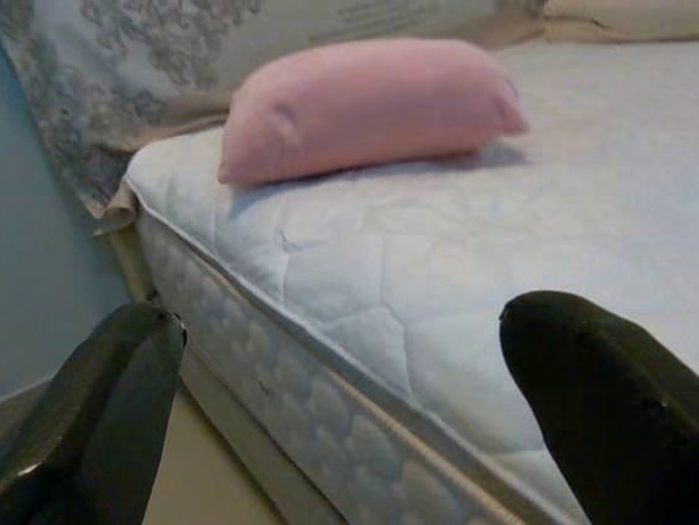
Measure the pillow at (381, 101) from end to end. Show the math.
Actual size ≈ 35.3 cm
Edges: (227, 124), (510, 82)
Size in the image = √((510 − 227)² + (124 − 82)²) = 286 px
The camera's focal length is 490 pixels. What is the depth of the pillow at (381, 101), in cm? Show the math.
Depth = focal length × actual size / size in the image = 490 × 35.3 / 286 = 60.5 cm
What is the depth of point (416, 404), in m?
0.396
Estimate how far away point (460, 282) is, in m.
0.431
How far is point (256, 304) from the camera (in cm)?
59.7
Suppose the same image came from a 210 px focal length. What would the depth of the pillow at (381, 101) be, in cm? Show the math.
Depth = focal length × actual size / size in the image = 210 × 35.3 / 286 = 25.9 cm
